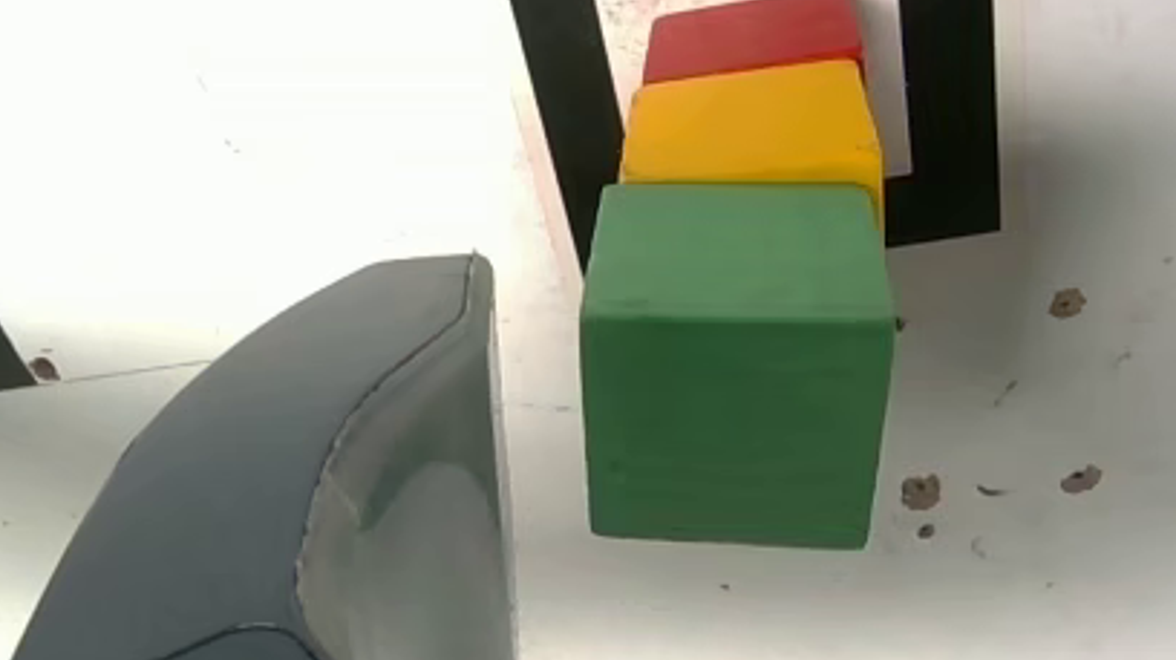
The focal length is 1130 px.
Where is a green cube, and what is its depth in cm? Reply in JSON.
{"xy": [739, 332], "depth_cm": 14.3}
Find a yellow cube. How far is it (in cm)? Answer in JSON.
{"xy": [785, 125], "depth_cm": 18.3}
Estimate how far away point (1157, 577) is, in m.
0.31
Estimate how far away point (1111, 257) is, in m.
0.26
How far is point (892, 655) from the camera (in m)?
0.34
